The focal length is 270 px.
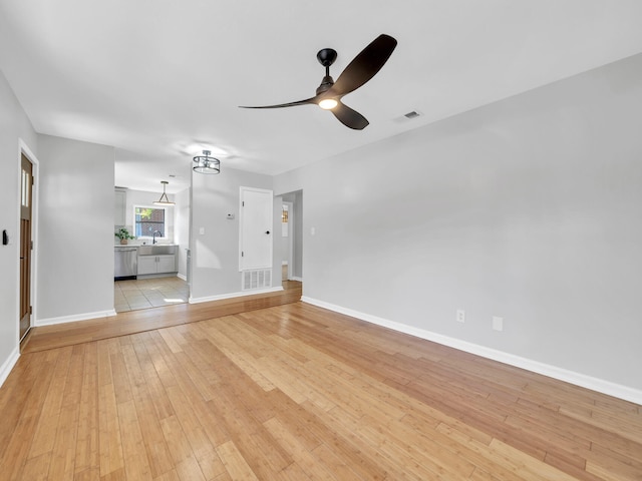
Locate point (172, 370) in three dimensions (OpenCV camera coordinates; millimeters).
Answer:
(-1306, 1139, 2355)

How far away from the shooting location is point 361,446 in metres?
1.54

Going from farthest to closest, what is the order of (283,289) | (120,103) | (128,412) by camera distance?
(283,289)
(120,103)
(128,412)

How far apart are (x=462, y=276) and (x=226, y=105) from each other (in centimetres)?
299

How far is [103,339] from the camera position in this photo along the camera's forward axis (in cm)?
302

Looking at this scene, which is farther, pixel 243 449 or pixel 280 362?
pixel 280 362

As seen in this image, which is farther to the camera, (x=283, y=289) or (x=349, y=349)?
(x=283, y=289)

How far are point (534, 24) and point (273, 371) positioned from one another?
3121mm

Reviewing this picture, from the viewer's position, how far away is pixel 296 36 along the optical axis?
69.6 inches

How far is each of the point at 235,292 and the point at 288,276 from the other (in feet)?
6.98

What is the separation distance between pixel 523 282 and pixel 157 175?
6.47 metres

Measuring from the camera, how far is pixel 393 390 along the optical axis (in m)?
2.10

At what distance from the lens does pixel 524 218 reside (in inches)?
96.3

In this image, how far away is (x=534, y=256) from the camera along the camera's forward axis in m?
2.39

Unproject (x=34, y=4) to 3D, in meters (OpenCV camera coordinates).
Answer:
(-1.62, -1.34, 1.52)

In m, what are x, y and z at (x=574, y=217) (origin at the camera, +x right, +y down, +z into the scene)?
(2.08, -0.18, 2.20)

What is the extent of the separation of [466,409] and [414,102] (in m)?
2.64

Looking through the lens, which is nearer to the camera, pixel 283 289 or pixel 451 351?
pixel 451 351

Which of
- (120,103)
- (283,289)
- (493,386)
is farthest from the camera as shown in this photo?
(283,289)

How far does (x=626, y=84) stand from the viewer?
6.55 feet

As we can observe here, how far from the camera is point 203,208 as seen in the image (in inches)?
190

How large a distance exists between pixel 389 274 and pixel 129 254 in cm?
648

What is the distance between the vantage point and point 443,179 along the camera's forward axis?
2.98 meters
